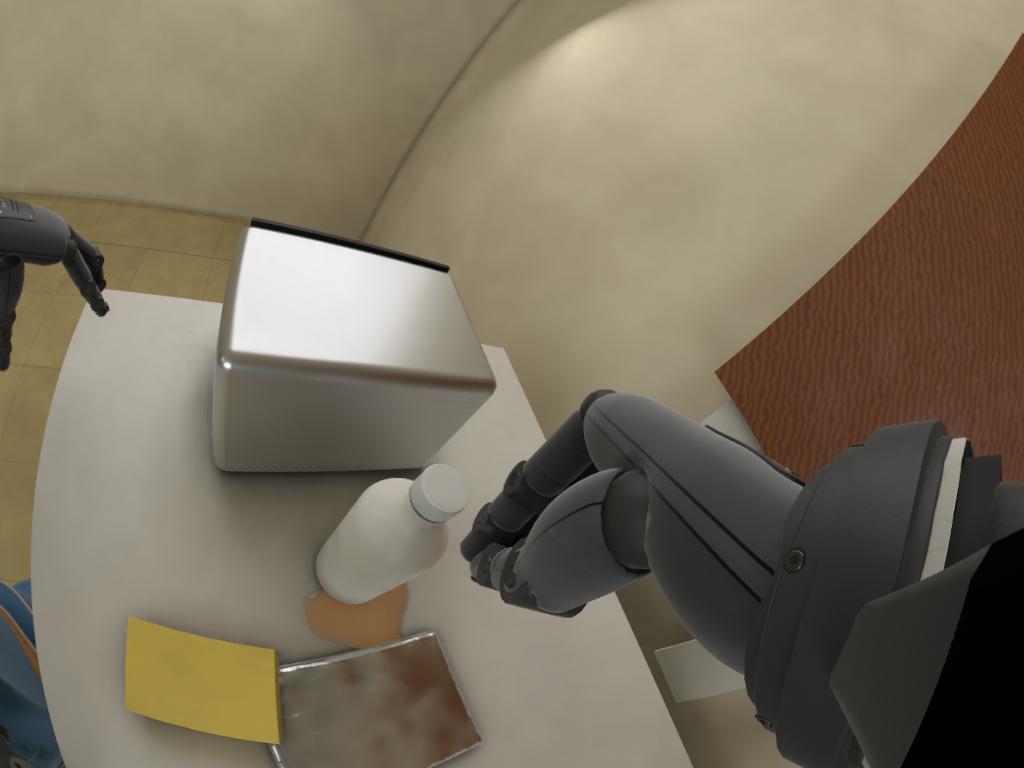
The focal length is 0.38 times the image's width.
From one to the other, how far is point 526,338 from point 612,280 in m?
0.302

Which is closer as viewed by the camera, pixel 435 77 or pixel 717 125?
pixel 717 125

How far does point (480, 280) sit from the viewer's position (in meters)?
1.246

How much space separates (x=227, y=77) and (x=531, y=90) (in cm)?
144.0

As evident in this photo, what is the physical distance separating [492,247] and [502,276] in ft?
0.425

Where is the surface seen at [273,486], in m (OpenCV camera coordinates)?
(-0.248, 0.106, 0.342)

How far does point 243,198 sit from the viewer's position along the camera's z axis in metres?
1.613

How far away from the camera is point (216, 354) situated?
21.6 cm

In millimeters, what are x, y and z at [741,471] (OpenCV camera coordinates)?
(44, 17, 65)

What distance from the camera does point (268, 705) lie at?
177 mm

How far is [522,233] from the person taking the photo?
1.112m

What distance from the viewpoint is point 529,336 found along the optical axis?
3.475 ft

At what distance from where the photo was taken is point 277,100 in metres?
1.283

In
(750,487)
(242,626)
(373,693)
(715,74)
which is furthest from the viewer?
(715,74)

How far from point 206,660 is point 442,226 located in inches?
60.96

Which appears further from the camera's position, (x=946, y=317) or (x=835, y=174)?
(x=835, y=174)

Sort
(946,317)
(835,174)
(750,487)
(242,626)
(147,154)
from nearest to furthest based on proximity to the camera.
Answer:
(750,487), (242,626), (946,317), (835,174), (147,154)

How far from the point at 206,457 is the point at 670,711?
1010mm

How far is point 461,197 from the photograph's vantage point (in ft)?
4.556

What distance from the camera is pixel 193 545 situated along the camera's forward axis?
25.1cm

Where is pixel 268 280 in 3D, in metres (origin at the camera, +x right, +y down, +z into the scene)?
(-0.202, -0.086, 0.271)

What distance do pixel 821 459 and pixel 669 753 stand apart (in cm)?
50.1

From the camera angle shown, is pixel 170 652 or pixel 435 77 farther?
pixel 435 77
